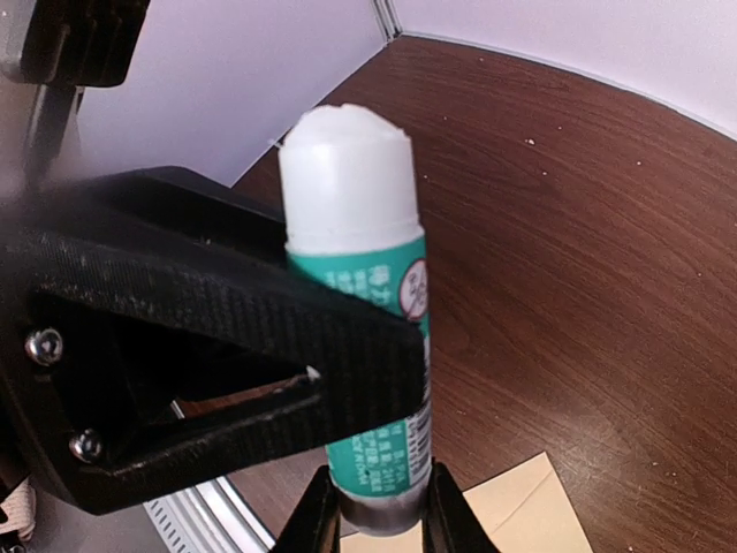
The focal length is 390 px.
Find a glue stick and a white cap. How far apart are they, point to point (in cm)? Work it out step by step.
Glue stick: at (354, 230), depth ≈ 5.6 cm
White cap: at (349, 192), depth ≈ 5.5 cm
Gap in the image plane ≈ 0.5 cm
Depth gap = 5.6 − 5.5 = 0.1 cm
Straight-line distance = √(gap in the image plane² + depth gap²) = √(0.5² + 0.1²) = 0.5 cm
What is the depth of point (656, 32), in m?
0.351
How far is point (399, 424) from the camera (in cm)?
6.7
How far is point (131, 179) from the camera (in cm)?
8.3
